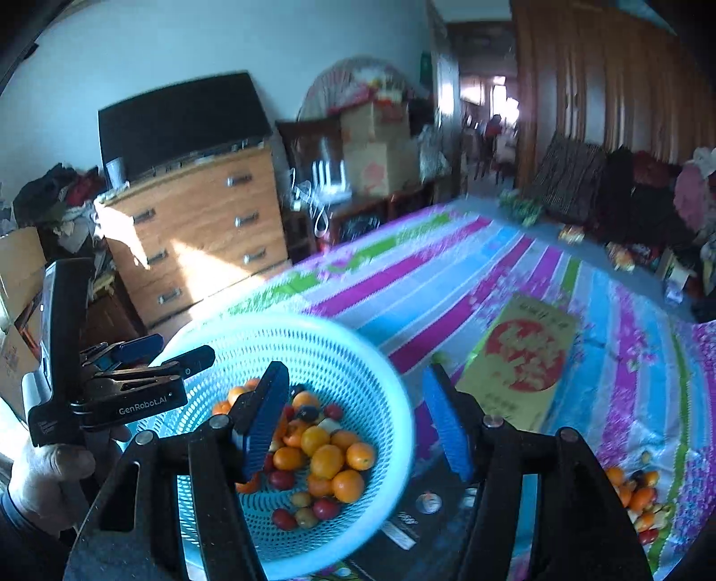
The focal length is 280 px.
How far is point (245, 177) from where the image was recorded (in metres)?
1.010

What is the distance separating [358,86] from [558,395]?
178.0 centimetres

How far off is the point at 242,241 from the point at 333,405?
98.7 centimetres

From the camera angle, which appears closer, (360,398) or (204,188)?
(360,398)

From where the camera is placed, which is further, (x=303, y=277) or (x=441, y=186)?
(x=441, y=186)

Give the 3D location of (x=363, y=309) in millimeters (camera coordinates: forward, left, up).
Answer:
(567, -13, -24)

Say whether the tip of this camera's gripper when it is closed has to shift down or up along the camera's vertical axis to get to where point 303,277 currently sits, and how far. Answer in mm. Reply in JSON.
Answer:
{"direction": "up", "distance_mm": 86}

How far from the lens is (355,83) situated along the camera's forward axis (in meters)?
1.362

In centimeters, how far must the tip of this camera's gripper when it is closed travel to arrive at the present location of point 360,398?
23.5

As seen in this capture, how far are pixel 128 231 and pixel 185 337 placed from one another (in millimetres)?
791

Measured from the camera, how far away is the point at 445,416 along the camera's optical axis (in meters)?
0.093

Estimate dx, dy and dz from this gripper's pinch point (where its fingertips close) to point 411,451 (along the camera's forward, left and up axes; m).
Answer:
(0.088, -0.047, -0.103)

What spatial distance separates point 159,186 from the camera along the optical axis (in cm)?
77.0

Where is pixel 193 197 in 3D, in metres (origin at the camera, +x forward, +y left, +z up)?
(0.891, 0.642, 0.392)

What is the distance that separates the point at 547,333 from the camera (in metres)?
0.311

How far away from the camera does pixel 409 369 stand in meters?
0.437

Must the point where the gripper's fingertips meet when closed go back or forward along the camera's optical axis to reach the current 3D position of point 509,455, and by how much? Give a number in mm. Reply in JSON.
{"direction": "back", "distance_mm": 67}

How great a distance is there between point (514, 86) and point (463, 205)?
1.442 metres

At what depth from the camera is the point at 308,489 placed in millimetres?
257

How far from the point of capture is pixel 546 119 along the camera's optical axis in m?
1.281

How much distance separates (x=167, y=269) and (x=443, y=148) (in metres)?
2.143

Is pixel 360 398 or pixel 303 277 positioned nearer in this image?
pixel 360 398

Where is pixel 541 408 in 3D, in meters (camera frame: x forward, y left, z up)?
(0.244, -0.211, -0.127)

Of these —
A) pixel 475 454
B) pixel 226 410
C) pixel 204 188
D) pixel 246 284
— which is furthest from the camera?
pixel 246 284

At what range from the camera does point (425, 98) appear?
1822 mm

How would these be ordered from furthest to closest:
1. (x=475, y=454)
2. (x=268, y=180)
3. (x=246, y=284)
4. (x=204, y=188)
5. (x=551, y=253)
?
(x=246, y=284), (x=268, y=180), (x=204, y=188), (x=551, y=253), (x=475, y=454)

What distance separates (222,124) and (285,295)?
1.033 meters
